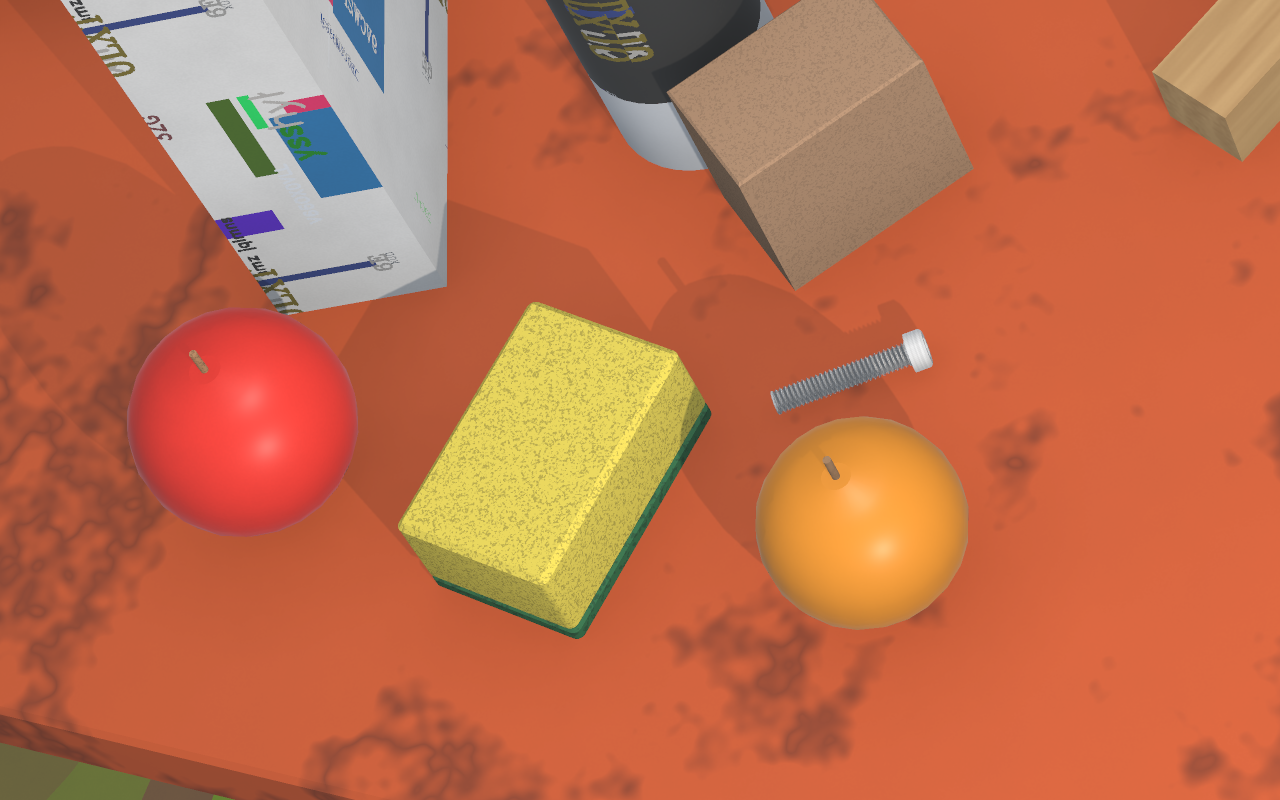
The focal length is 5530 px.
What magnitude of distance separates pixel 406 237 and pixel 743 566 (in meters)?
0.16

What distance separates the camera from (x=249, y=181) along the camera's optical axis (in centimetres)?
170.4

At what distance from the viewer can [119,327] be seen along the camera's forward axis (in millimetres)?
1790

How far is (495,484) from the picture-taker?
5.478 ft

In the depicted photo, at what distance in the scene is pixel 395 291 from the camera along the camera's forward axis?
176.0 cm

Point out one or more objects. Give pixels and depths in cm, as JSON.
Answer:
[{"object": "box", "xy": [821, 131], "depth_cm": 166.8}]

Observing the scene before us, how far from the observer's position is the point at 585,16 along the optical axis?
1682mm

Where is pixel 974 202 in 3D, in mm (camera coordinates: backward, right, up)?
(-1715, 104, 61)

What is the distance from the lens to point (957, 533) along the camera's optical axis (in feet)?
5.32

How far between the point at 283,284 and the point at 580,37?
134mm

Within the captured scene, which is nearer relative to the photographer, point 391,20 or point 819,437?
point 819,437

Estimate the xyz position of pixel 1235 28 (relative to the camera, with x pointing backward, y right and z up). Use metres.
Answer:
(-1.687, 0.182, 0.113)

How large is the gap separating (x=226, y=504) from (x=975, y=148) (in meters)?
0.26

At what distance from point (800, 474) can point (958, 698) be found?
0.08 m

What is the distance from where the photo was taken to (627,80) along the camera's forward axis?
171.1 cm

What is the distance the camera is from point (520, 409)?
1680mm

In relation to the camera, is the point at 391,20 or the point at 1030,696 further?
the point at 391,20
